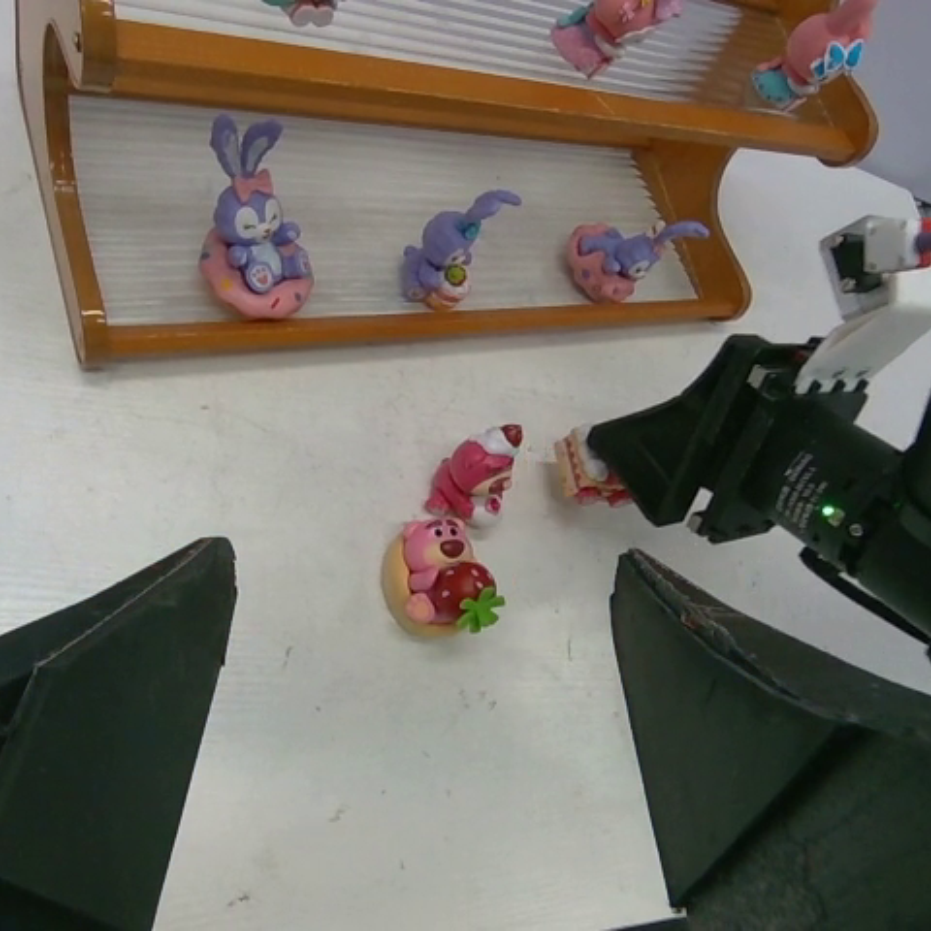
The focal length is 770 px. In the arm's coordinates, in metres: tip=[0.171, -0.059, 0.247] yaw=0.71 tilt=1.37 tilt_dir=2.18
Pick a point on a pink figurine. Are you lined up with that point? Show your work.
Pink figurine: at (474, 480)
Spot straight below the gripper: (205, 720)
Offset right in the image ≈ 0.112 m
Offset up in the image ≈ 0.126 m
Image right, in the arm's axes = (cos(yaw), sin(yaw)) = (cos(0.71), sin(0.71)) = (0.758, 0.652)
Image up, in the arm's axes = (-sin(yaw), cos(yaw)) = (-0.652, 0.758)
Move = offset right · image right + offset up · image up = 0.112 · (0.758, 0.652) + 0.126 · (-0.652, 0.758) = (0.003, 0.169) m
Target = tip + move = (0.171, -0.059) + (0.003, 0.169) = (0.174, 0.110) m
Length of the move = √(0.003² + 0.169²) = 0.169 m
Lined up (within 0.02 m)? 0.169 ≥ 0.02, so no
